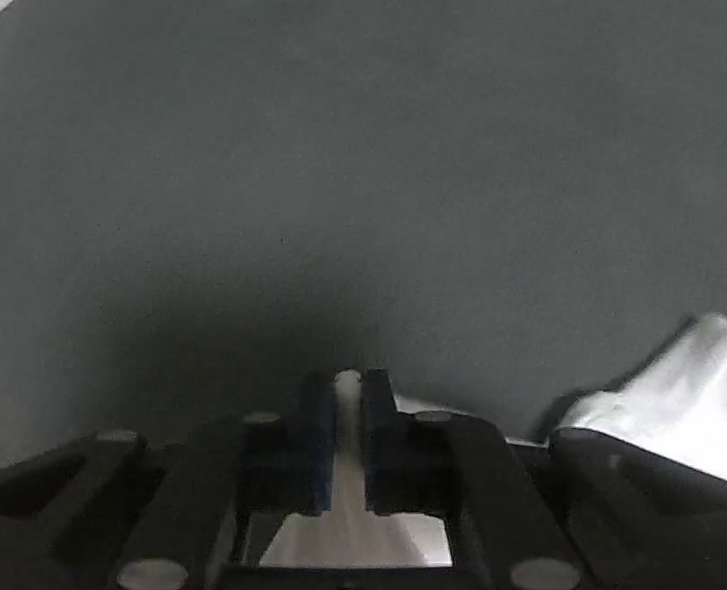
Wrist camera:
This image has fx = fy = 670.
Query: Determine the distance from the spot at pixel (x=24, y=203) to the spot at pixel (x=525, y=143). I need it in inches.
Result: 7.6 in
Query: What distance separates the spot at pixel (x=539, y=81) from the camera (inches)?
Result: 7.7 in
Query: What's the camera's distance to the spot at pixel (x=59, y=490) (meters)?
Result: 0.080 m
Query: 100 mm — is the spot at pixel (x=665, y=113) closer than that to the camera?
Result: no
